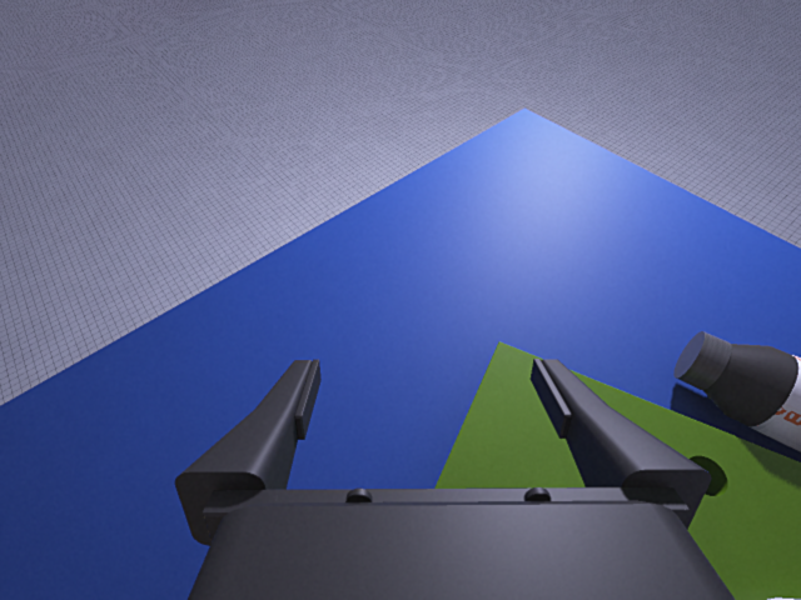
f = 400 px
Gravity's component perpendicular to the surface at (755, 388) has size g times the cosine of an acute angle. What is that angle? Roughly 49°
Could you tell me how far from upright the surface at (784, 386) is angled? Roughly 64°
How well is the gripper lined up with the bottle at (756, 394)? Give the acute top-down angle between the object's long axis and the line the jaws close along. Roughly 35°
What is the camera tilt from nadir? Roughly 35°
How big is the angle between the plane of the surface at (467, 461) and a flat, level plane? Roughly 0°
